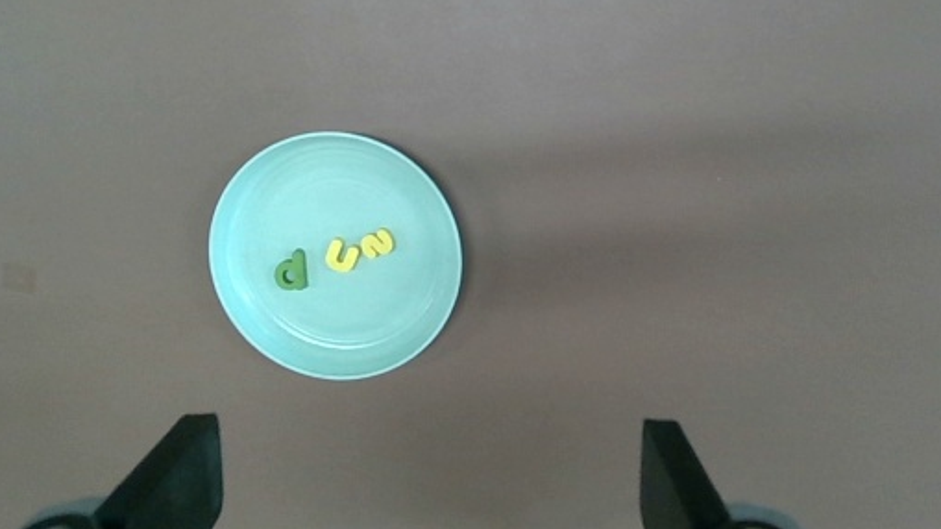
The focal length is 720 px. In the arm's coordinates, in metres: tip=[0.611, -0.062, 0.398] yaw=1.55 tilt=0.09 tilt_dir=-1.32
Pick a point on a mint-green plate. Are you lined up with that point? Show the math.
Mint-green plate: at (346, 322)
Going straight down, the gripper lands at: (510, 181)
Error right in the picture ≈ -0.134 m
Error up in the picture ≈ -0.115 m
Picture right, in the arm's axes = (cos(yaw), sin(yaw)) = (cos(1.55), sin(1.55)) = (0.021, 1.000)
Picture up, in the arm's axes = (-sin(yaw), cos(yaw)) = (-1.000, 0.021)
Move = error right · picture right + error up · picture up = -0.134 · (0.021, 1.000) + (-0.115) · (-1.000, 0.021) = (0.112, -0.136) m
Target = tip + move = (0.611, -0.062) + (0.112, -0.136) = (0.723, -0.198) m
Length of the move = √(0.112² + (-0.136)²) = 0.176 m
Lined up (within 0.02 m)? 0.176 ≥ 0.02, so no
